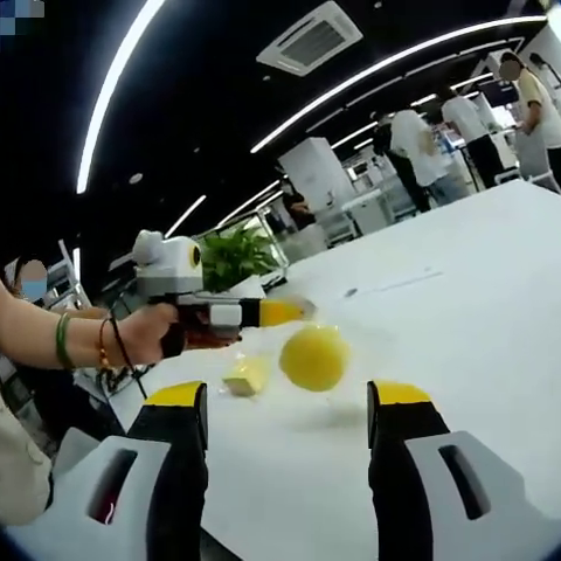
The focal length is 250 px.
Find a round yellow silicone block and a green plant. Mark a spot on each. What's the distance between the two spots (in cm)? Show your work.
Round yellow silicone block: at (314, 355), depth ≈ 25.3 cm
Green plant: at (236, 256), depth ≈ 88.6 cm
Difference in the image plane ≈ 26.5 cm
Depth difference = 88.6 − 25.3 = 63.3 cm
Total distance = √(difference in the image plane² + depth difference²) = √(26.5² + 63.3²) = 68.6 cm
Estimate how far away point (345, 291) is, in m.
0.66
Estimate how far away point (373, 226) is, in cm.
315.5
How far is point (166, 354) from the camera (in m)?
0.26
